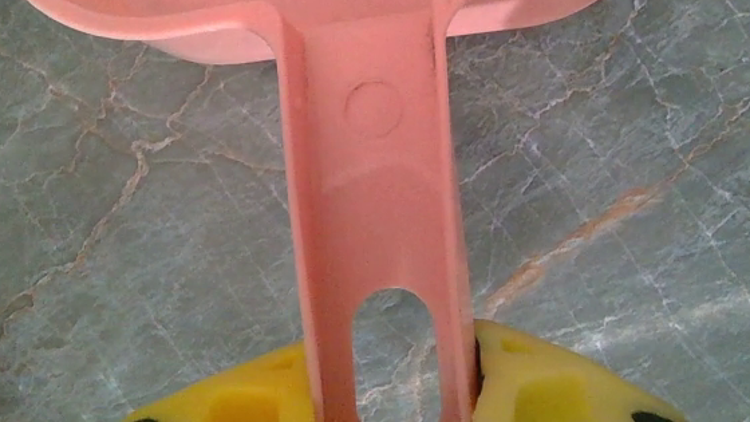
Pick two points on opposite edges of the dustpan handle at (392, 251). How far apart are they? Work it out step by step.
Real span ≈ 2.4 cm
Endpoints: (297, 261), (462, 244)
Apparent span = √((462 - 297)² + (261 - 244)²) = 166 px
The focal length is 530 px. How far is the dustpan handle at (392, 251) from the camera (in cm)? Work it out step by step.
Depth = focal length · real span / apparent span = 530 · 2.4 / 166 = 7.7 cm
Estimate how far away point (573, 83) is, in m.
0.133
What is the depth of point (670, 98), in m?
0.132
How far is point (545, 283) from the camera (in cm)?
13.9
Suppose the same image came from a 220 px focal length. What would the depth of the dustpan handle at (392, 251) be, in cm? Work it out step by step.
Depth = focal length · real span / apparent span = 220 · 2.4 / 166 = 3.2 cm
